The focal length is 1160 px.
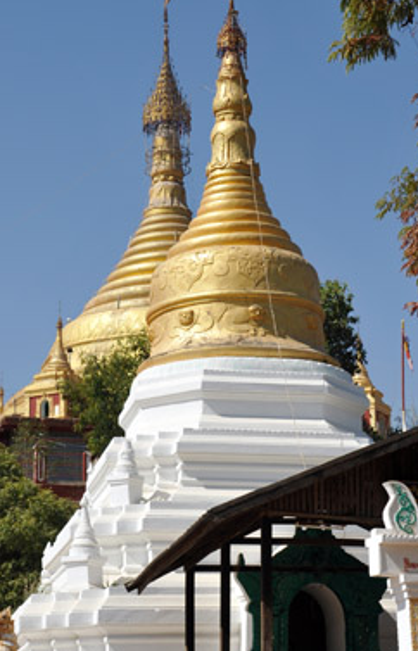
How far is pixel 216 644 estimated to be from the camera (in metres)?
17.7

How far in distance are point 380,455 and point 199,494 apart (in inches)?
382

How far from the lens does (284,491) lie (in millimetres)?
11594

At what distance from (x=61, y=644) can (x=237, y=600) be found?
10.4 ft

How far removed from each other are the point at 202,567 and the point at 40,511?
1637cm

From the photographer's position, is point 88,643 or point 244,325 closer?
point 88,643

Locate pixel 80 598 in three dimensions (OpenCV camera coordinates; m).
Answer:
(-2.04, 4.32, 18.27)

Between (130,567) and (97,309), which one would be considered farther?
(97,309)

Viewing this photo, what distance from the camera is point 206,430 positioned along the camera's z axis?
75.6 feet

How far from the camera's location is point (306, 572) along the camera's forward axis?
1517 centimetres

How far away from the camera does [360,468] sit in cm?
1185

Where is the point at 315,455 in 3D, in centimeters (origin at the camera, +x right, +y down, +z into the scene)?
(211, 258, 2296)

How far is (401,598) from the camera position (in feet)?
34.2

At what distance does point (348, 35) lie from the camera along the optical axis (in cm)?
993

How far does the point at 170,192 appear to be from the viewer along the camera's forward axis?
1902 inches

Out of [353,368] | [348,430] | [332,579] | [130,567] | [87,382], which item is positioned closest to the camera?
[332,579]

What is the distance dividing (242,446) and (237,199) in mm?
8074

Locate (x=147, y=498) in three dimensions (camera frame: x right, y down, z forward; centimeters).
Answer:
(-115, 323, 2159)

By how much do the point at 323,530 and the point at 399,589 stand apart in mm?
4716

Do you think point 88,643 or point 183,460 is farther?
point 183,460

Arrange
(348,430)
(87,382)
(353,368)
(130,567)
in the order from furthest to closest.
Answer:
(353,368)
(87,382)
(348,430)
(130,567)

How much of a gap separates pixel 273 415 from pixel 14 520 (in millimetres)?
8802

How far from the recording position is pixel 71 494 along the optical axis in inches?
1700
